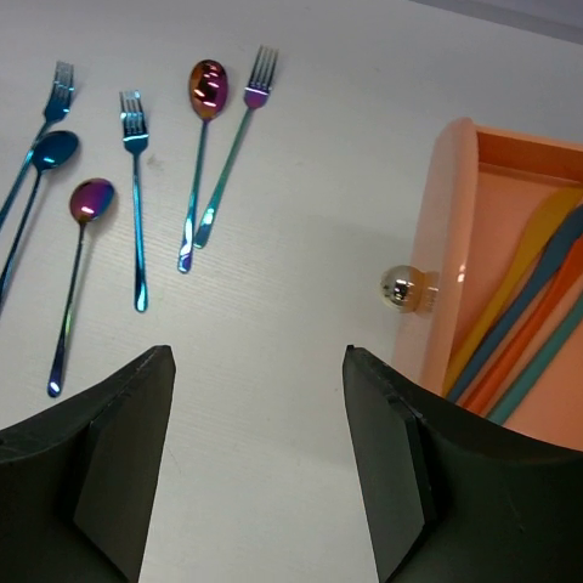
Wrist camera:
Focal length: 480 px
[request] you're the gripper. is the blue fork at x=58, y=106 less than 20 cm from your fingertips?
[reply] no
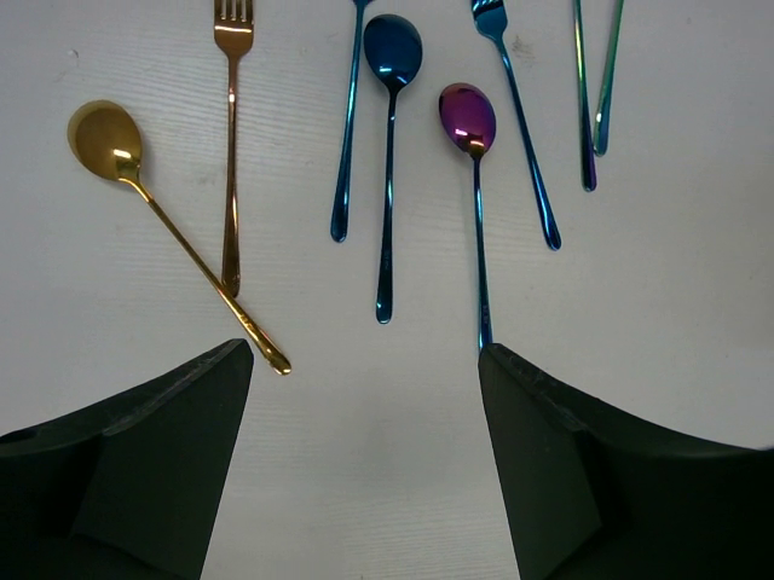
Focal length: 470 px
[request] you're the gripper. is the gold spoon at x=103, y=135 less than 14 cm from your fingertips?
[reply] no
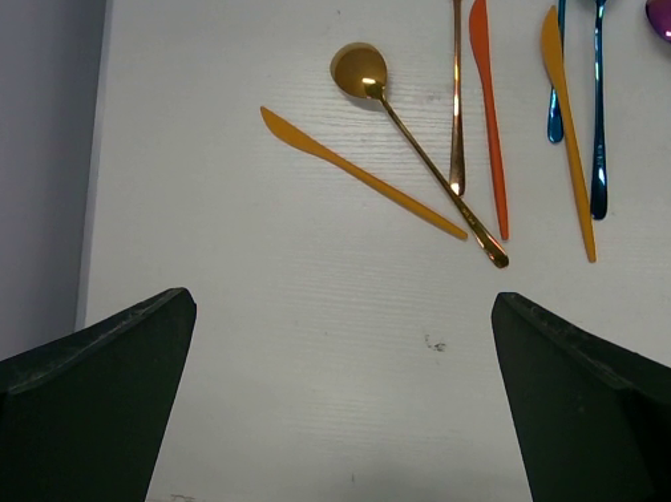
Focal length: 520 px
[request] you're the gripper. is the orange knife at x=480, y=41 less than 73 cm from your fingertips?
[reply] yes
